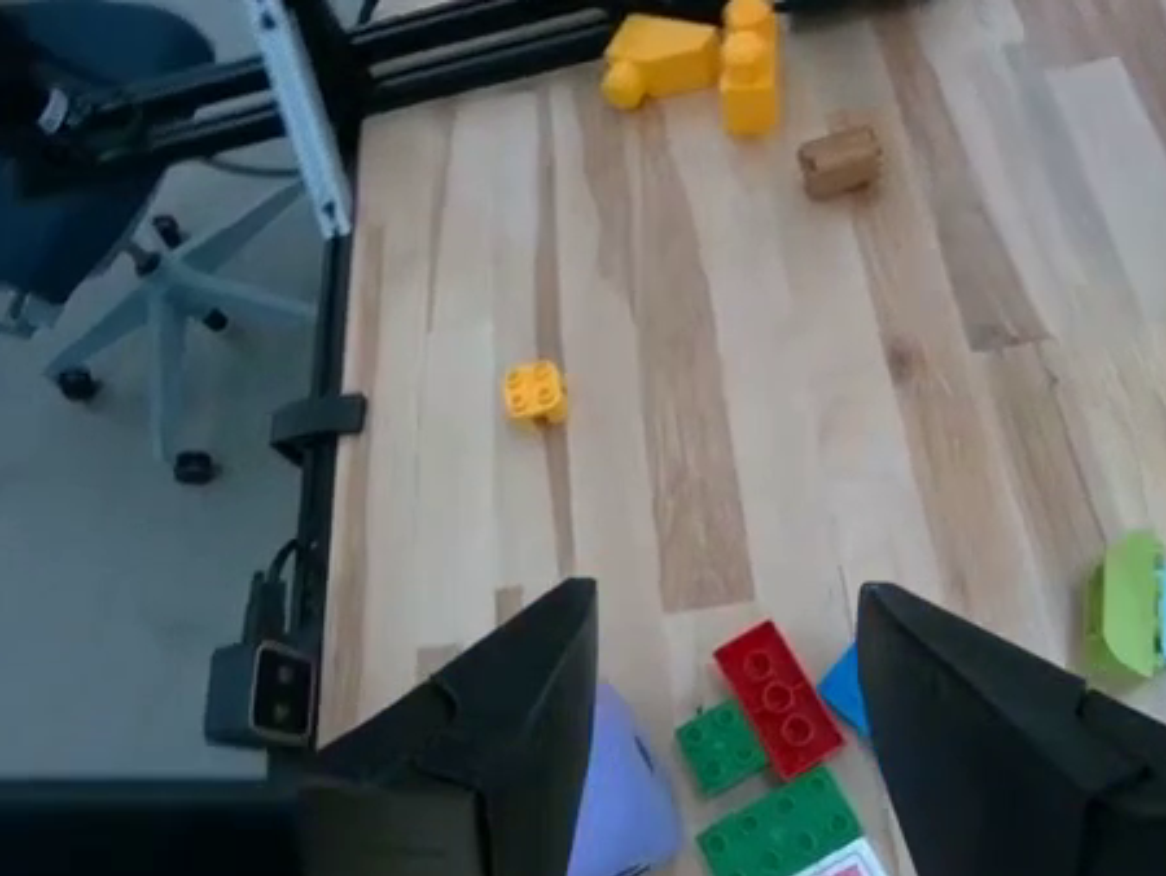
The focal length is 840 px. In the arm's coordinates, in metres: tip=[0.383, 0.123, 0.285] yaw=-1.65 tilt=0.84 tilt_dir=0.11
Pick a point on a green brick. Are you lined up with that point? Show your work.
Green brick: at (791, 828)
Spot straight below the gripper: (814, 804)
Error right in the picture: about -0.010 m
Error up in the picture: about -0.009 m
Picture right, in the arm's axes = (cos(yaw), sin(yaw)) = (cos(-1.65), sin(-1.65)) = (-0.079, -0.997)
Picture up, in the arm's axes = (-sin(yaw), cos(yaw)) = (0.997, -0.079)
Move = error right * picture right + error up * picture up = -0.010 * (-0.079, -0.997) + (-0.009) * (0.997, -0.079) = (-0.008, 0.011) m
New position = tip + move = (0.383, 0.123) + (-0.008, 0.011) = (0.375, 0.134) m
Length of the move = sqrt((-0.008)^2 + 0.011^2) = 0.014 m
Lined up (within 0.02 m)? 0.014 < 0.02, so yes
